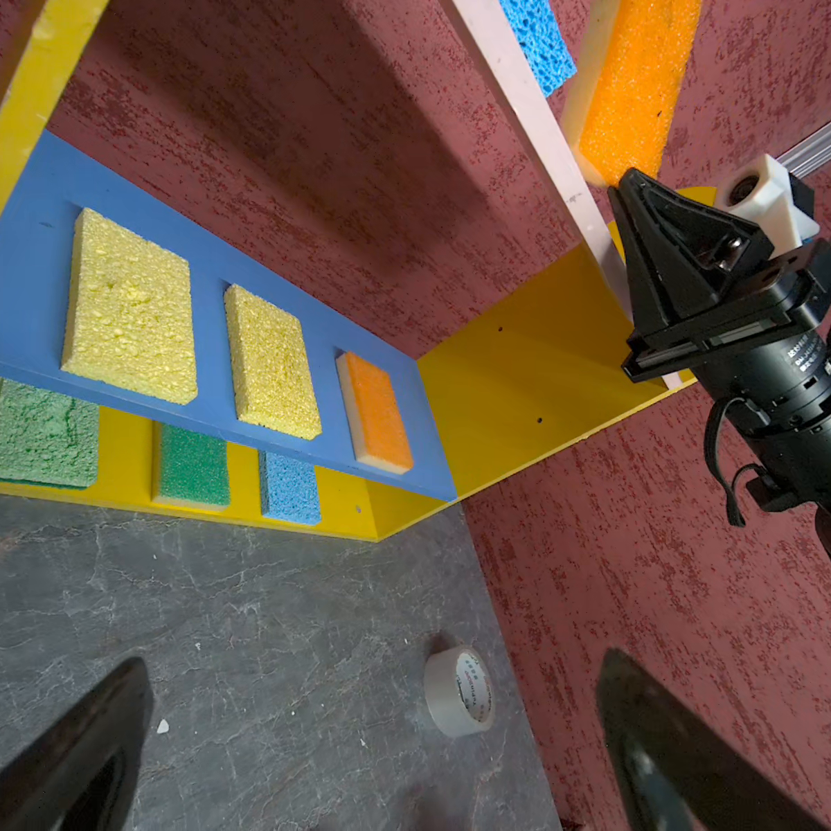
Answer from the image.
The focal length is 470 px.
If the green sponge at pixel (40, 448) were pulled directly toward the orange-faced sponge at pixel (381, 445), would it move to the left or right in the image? right
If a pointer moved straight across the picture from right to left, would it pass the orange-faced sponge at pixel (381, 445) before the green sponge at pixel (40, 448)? yes
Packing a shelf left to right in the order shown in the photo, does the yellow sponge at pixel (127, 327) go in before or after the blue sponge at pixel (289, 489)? before
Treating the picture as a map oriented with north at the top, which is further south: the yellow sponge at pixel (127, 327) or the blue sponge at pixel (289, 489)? the blue sponge
